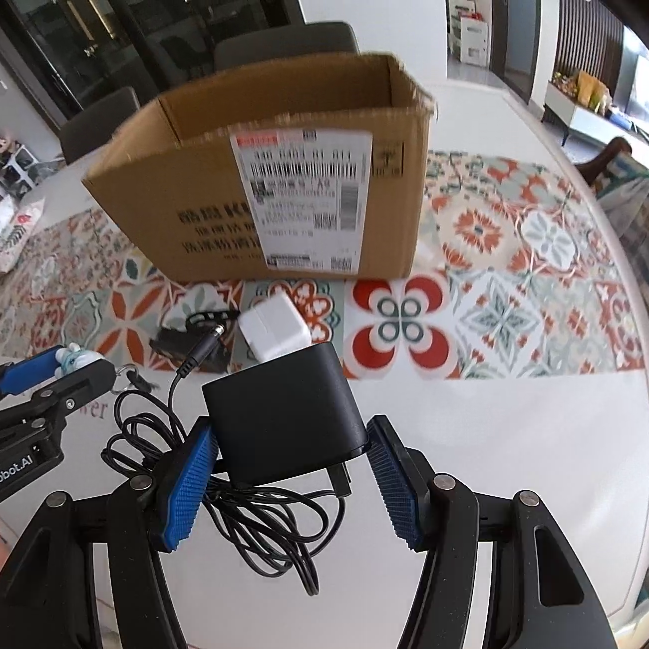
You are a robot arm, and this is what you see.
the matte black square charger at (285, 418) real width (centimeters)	4.9
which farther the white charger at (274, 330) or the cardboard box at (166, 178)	white charger
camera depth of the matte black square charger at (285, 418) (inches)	4.0
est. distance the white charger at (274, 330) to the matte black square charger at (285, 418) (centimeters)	13.1
